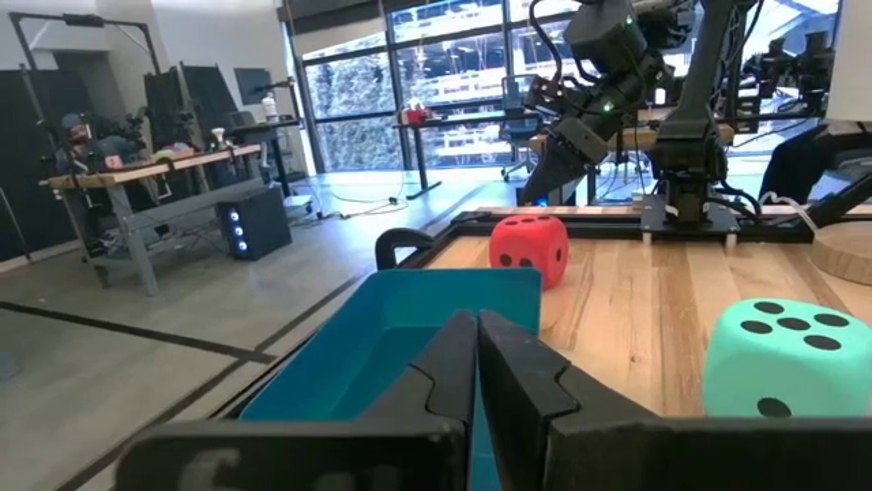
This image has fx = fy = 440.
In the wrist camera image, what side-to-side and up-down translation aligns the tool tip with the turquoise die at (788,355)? Right: 19.7 cm; down: 9.2 cm.
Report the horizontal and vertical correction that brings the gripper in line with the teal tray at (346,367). Left: 9.8 cm; down: 19.1 cm.
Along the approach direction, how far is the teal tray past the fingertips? About 25.6 cm.
